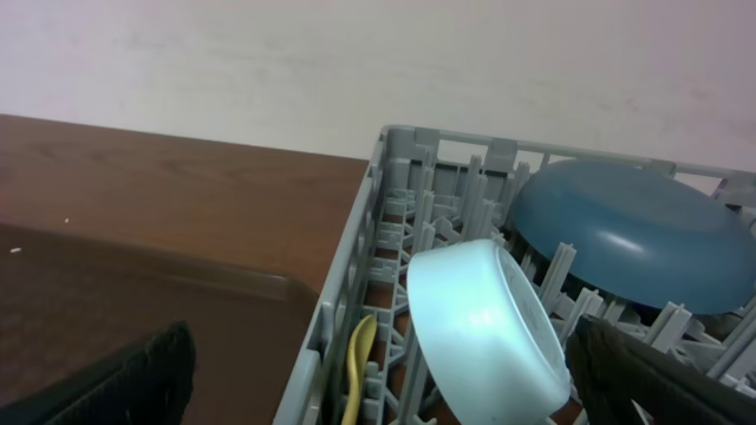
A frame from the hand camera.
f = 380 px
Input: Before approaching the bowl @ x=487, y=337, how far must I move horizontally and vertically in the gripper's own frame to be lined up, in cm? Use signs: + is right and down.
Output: (5.3, 5.8)
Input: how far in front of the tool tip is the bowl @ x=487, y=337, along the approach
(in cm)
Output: 6.8
